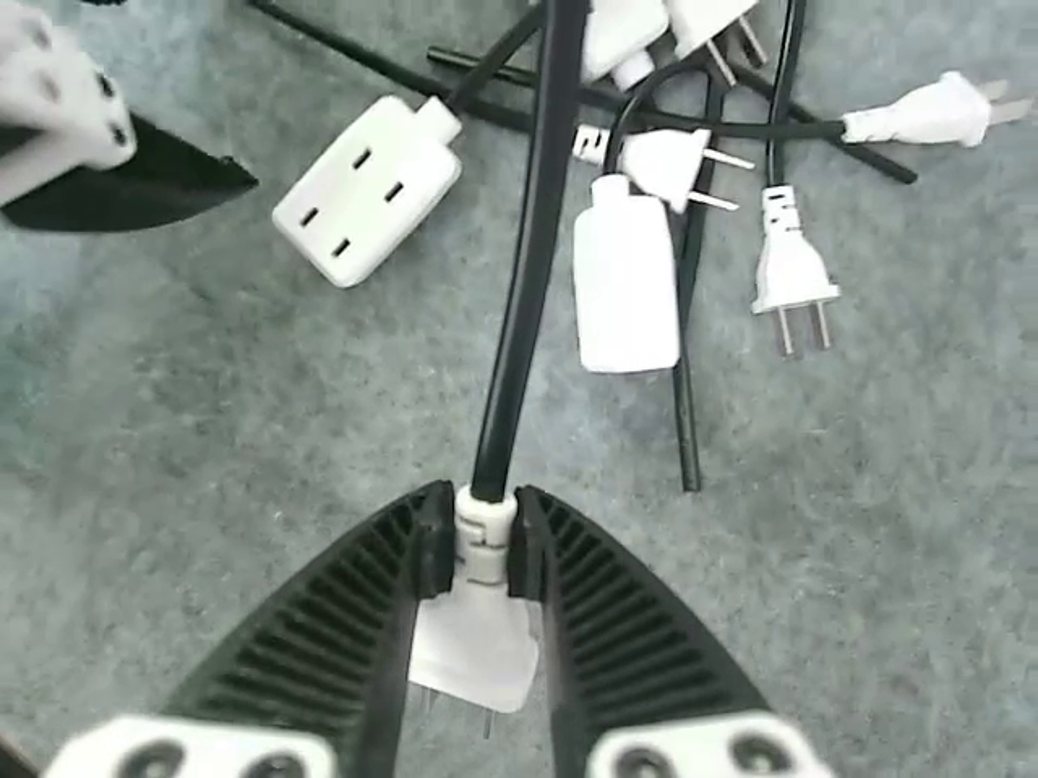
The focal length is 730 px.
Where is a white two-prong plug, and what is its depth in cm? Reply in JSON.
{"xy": [472, 637], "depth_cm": 13.2}
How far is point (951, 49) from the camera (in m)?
0.239
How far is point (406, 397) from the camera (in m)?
0.239
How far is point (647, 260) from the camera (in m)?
0.212
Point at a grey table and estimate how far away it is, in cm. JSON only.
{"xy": [197, 422], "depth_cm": 23.4}
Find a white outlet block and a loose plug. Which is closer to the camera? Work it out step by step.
White outlet block: at (365, 193), depth: about 20.6 cm
Loose plug: at (793, 281), depth: about 23.1 cm
Comparison: 20.6 < 23.1
Closer: white outlet block
